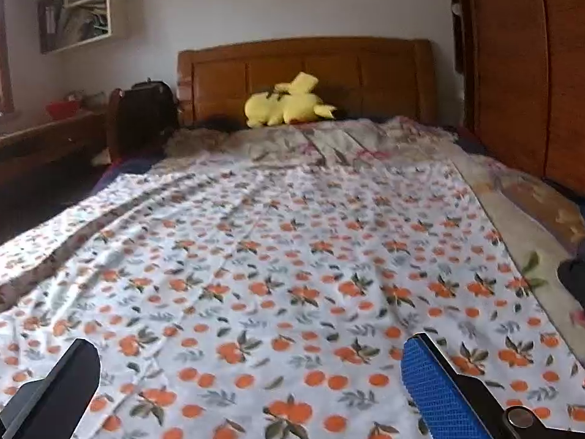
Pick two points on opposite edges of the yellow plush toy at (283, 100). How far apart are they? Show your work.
Actual span: about 37.2 cm
Edge pixels: (245, 106), (317, 95)
Span in pixels = sqrt((317 - 245)^2 + (106 - 95)^2) = 73 px
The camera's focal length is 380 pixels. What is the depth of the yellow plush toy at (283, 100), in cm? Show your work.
Distance = focal length * actual span / span in pixels = 380 * 37.2 / 73 = 193.6 cm
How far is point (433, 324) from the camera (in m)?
0.441
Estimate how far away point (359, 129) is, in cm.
165.3
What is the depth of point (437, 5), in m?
1.711
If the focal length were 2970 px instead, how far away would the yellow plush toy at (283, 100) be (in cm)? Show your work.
Distance = focal length * actual span / span in pixels = 2970 * 37.2 / 73 = 1513.5 cm
